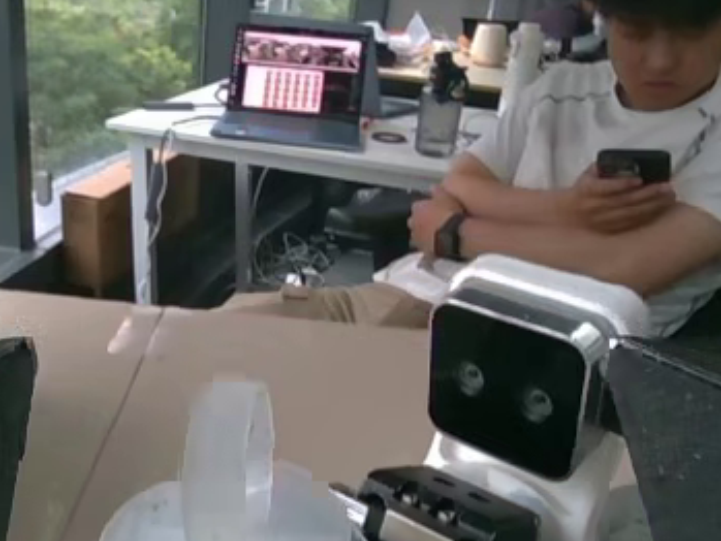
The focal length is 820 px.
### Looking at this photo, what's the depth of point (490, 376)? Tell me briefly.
By my estimate, point (490, 376) is 19.2 cm from the camera.

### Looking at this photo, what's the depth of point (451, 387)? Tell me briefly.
By my estimate, point (451, 387) is 20.0 cm from the camera.

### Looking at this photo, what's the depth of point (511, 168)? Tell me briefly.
By my estimate, point (511, 168) is 134.7 cm from the camera.

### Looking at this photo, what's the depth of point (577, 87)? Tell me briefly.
By my estimate, point (577, 87) is 131.5 cm from the camera.

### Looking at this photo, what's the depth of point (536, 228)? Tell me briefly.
By my estimate, point (536, 228) is 116.8 cm from the camera.

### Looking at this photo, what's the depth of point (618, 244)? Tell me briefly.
By my estimate, point (618, 244) is 111.2 cm from the camera.

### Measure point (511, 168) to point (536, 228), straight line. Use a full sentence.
Point (536, 228) lies at a distance from point (511, 168) of about 20.7 cm.

